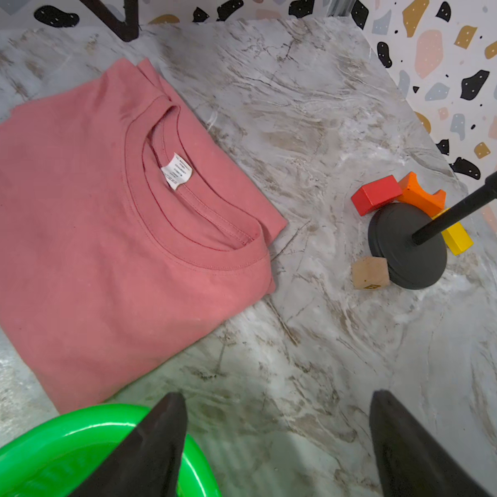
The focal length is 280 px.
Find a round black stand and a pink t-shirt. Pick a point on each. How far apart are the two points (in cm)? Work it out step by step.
Round black stand: pixel (406, 245), depth ≈ 34.9 cm
Pink t-shirt: pixel (81, 237), depth ≈ 26.4 cm
Offset across the image ≈ 34.7 cm
Depth offset = 34.9 − 26.4 = 8.5 cm
Distance = √(offset across the image² + depth offset²) = √(34.7² + 8.5²) = 35.7 cm
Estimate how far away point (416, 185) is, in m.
0.379
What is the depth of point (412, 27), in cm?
46.9
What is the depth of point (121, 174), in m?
0.290
